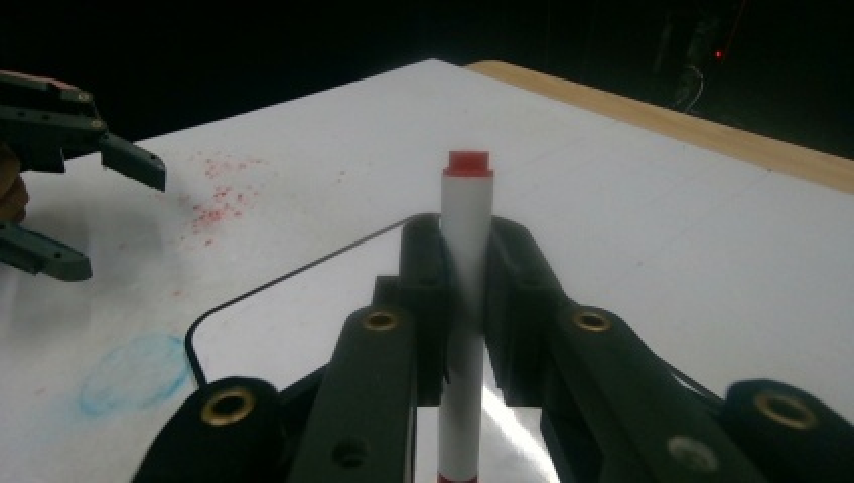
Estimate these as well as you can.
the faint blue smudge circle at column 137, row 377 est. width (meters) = 0.04
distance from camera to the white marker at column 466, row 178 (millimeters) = 89
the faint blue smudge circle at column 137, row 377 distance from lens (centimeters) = 20
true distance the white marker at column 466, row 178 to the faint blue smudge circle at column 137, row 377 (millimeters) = 196
